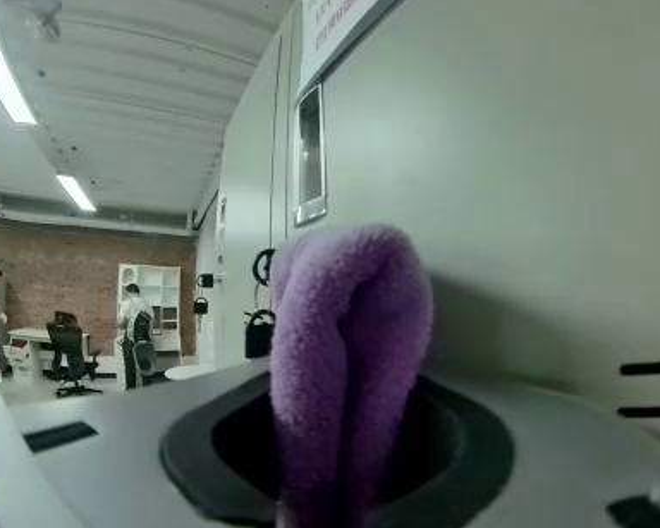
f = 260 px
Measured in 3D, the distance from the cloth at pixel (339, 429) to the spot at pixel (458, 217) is eight centimetres.
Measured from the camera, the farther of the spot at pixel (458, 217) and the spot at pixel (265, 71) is the spot at pixel (265, 71).
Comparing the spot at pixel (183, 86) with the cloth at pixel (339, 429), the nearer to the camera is the cloth at pixel (339, 429).
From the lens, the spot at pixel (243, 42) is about one hundred fourteen centimetres away.
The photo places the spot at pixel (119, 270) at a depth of three hundred sixty-one centimetres.
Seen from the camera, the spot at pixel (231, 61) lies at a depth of one hundred twenty-seven centimetres.
